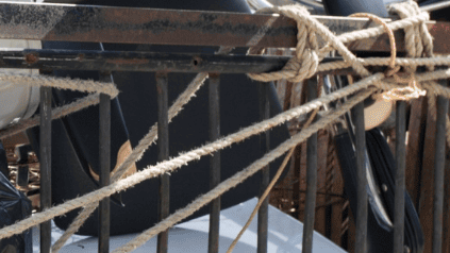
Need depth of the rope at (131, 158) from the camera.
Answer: Approximately 1.37 m.
